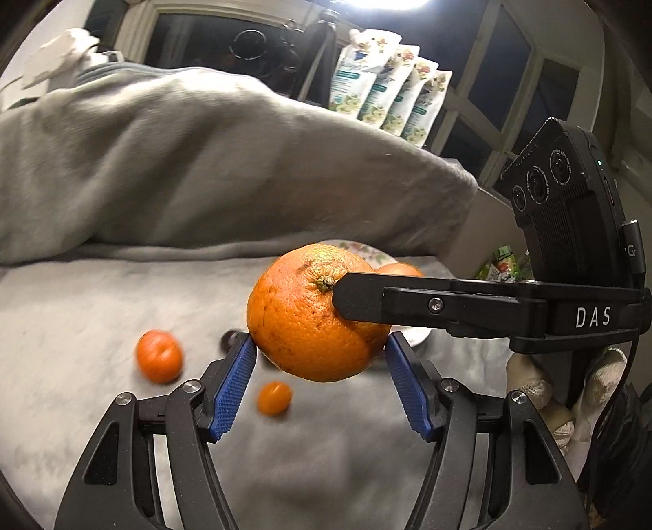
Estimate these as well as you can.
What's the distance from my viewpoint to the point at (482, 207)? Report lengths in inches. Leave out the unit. 19.1
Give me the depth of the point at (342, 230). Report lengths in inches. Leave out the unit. 14.3
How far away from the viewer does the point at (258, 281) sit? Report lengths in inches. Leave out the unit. 4.5
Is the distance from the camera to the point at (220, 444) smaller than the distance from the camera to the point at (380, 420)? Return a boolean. True
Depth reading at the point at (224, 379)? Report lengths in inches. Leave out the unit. 3.1
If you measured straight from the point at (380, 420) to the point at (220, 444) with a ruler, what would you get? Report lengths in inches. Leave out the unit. 5.3
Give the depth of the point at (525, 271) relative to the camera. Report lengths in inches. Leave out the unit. 34.9
